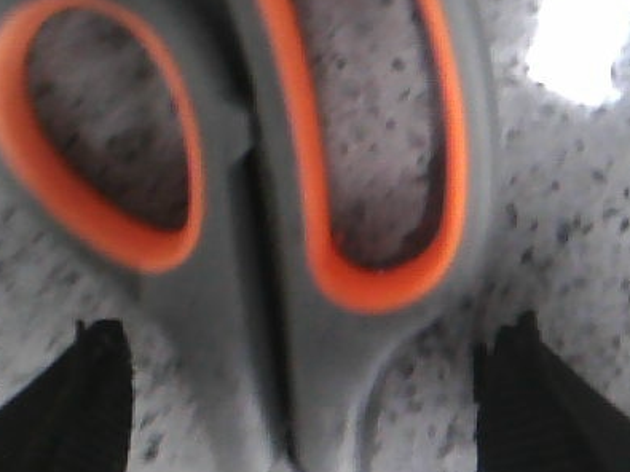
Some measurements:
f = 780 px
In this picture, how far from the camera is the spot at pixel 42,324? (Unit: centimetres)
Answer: 14.3
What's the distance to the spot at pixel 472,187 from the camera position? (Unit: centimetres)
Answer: 11.2
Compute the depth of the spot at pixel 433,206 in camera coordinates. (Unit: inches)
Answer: 4.9
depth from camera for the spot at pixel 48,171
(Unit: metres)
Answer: 0.124
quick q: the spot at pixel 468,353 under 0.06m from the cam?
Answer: nope
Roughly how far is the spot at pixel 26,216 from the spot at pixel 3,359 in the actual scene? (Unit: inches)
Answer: 1.1
